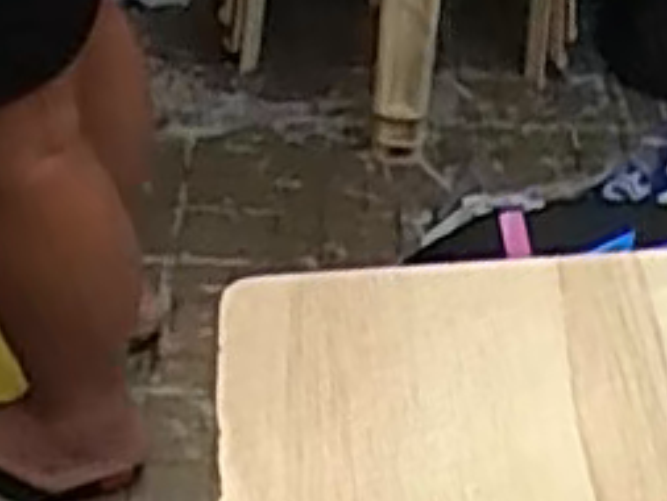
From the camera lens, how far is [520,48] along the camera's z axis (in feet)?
6.456

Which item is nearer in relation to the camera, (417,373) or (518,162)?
(417,373)

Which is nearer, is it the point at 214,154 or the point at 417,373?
the point at 417,373

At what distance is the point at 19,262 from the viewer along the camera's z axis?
123.3cm

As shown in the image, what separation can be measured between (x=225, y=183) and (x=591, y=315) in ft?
3.922

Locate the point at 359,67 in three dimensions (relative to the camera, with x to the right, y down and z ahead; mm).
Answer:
(34, -234, 1942)

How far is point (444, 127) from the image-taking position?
1.793 metres

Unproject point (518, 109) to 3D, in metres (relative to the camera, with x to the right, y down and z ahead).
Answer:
(0.227, -0.173, 1.856)

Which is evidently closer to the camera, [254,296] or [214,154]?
[254,296]

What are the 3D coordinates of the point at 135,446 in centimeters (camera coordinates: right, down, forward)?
(-17.1, 17.0, 135.6)

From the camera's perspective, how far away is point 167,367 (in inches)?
58.99

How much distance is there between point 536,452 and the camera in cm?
53.6

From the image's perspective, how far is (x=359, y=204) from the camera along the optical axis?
179.3 centimetres

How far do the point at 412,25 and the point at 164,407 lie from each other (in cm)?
50.9

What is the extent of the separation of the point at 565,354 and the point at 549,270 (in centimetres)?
4.6

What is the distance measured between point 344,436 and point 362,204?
49.20 inches

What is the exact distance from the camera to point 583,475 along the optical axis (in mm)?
522

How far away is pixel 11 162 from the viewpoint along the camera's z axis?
1108 mm

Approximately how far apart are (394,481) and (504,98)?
1.379m

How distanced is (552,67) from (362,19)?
250 mm

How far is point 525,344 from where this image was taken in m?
0.585
